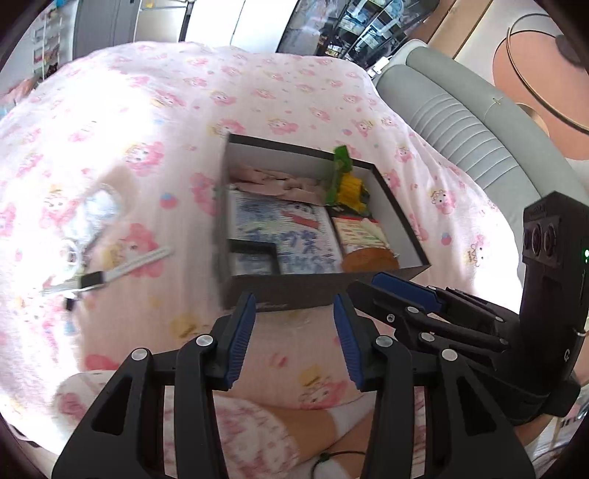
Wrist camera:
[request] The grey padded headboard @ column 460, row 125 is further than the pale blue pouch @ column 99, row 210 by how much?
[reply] roughly 17.7 inches
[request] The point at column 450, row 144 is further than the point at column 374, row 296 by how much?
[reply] roughly 23.8 inches
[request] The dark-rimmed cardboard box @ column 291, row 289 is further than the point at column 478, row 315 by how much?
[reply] roughly 5.0 inches
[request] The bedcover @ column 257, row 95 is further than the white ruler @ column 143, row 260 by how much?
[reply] roughly 13.7 inches
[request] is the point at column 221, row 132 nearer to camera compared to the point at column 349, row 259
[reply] no
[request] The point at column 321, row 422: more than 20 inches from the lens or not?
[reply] no
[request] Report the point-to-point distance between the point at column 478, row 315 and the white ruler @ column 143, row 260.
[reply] roughly 14.2 inches
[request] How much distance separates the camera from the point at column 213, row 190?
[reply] roughly 14.1 inches
